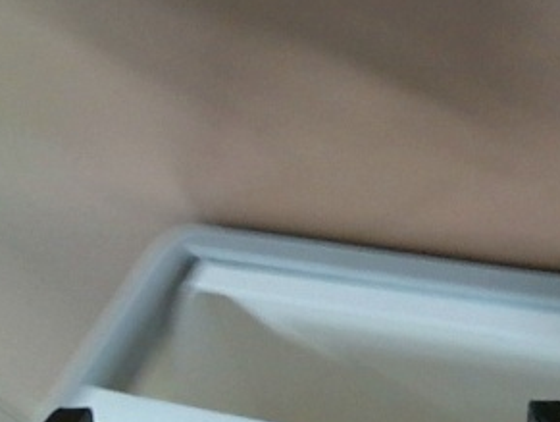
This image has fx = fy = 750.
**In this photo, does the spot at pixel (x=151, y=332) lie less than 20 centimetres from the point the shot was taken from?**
No

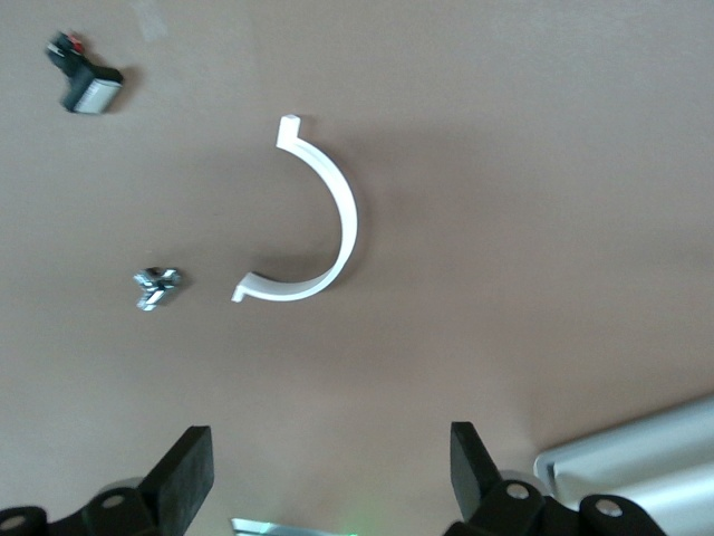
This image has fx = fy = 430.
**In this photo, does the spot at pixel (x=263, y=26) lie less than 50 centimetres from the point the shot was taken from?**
Yes

